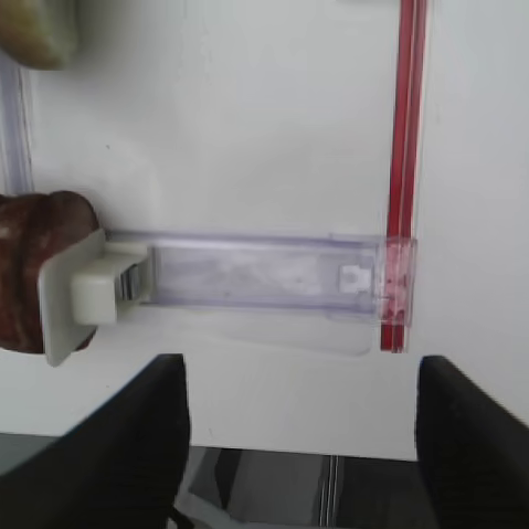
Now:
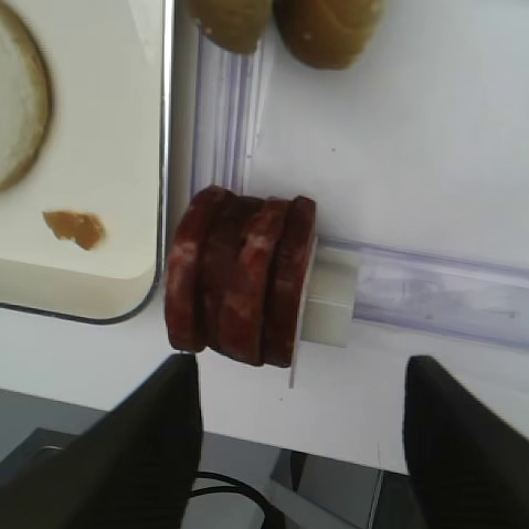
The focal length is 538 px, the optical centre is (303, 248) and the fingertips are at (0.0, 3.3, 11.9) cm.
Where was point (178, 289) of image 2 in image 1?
out of view
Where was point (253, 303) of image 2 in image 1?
out of view
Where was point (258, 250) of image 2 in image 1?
out of view
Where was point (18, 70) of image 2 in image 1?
out of view
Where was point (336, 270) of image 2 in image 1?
[114, 257]
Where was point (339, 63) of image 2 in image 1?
[45, 60]
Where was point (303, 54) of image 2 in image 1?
[19, 58]
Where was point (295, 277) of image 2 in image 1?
[38, 261]
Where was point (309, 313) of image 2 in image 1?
[72, 296]
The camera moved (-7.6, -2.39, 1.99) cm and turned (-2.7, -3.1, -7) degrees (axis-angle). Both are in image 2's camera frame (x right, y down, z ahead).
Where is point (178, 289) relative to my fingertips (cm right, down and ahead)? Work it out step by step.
Same point in image 1: out of view, so can't triangulate
Depth ≈ 17.2 cm
Right of the camera = (x - centre x) × depth / focal length = (178 - 303) × 17.2 / 538 = -4.0 cm
Down from the camera = (y - centre y) × depth / focal length = (289 - 248) × 17.2 / 538 = 1.3 cm
From the fingertips = (right, down, depth) - fingertips = (-4.0, 1.3, 17.2) - (0.0, 3.3, 11.9) = (-4.0, -2.0, 5.3) cm
Is that point where the fingertips would close? no
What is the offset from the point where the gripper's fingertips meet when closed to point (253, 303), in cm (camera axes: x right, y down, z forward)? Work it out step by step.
Same point in image 1: out of view, so can't triangulate
Depth ≈ 16.4 cm
Right of the camera = (x - centre x) × depth / focal length = (253 - 303) × 16.4 / 538 = -1.5 cm
Down from the camera = (y - centre y) × depth / focal length = (303 - 248) × 16.4 / 538 = 1.7 cm
From the fingertips = (right, down, depth) - fingertips = (-1.5, 1.7, 16.4) - (0.0, 3.3, 11.9) = (-1.5, -1.6, 4.5) cm
Is that point where the fingertips would close? no
